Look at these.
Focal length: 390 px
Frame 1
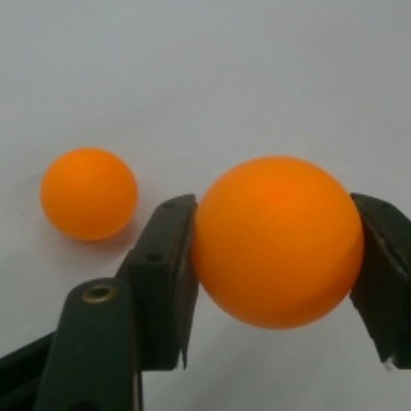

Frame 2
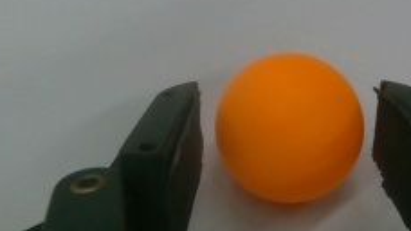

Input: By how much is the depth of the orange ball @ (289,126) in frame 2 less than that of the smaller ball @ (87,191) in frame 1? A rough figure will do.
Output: 6 cm.
